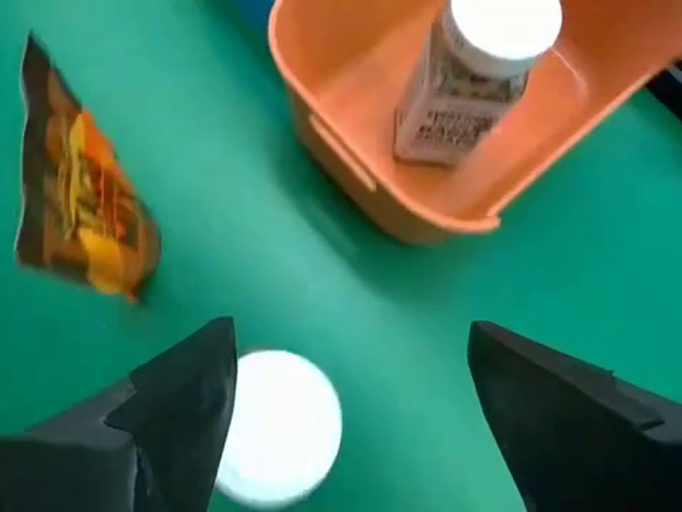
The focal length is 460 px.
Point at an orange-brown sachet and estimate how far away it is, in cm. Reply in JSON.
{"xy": [88, 241], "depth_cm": 18.1}
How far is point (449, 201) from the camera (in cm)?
27.2
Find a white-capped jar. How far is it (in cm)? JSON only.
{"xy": [493, 36], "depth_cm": 17.6}
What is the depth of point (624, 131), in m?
0.29
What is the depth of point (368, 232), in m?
0.27
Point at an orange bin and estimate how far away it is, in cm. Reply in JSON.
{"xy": [344, 41], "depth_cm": 26.9}
